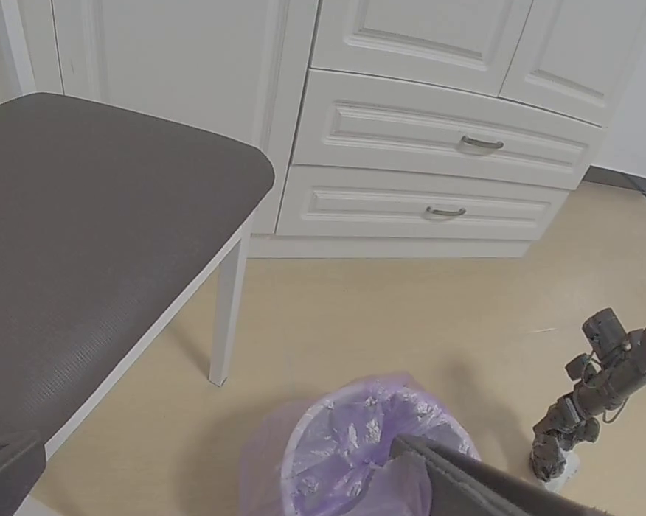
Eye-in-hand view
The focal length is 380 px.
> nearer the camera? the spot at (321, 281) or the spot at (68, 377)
the spot at (68, 377)
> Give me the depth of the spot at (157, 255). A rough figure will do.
about 9 inches
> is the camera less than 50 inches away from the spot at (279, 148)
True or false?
true
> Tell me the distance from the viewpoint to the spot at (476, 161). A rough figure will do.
about 33 inches
